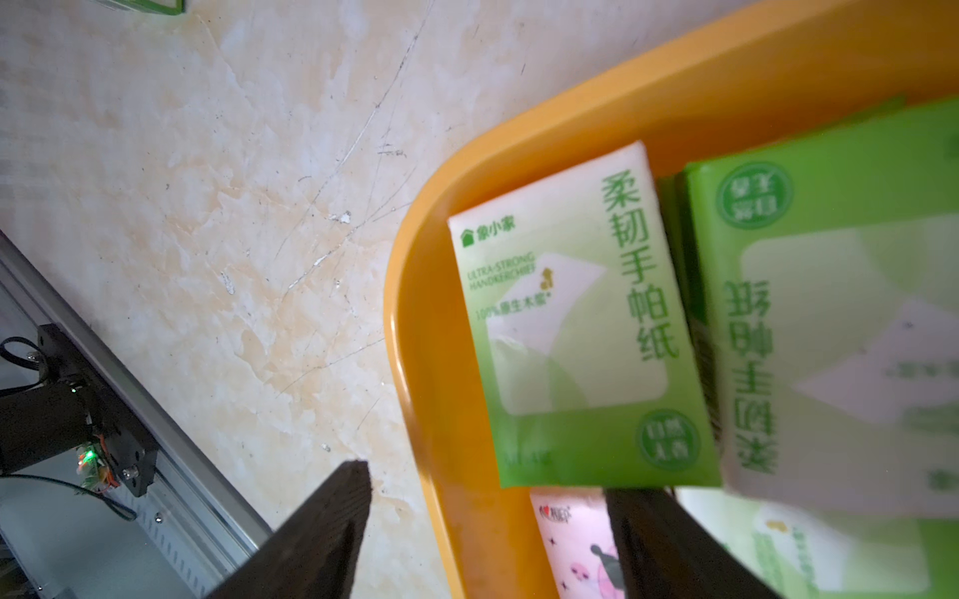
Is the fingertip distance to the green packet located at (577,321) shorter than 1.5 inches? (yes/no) no
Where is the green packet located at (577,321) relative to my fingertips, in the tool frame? right: 0.9 inches, up: 1.8 inches and forward: 0.4 inches
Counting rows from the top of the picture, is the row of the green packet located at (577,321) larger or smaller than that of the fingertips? smaller
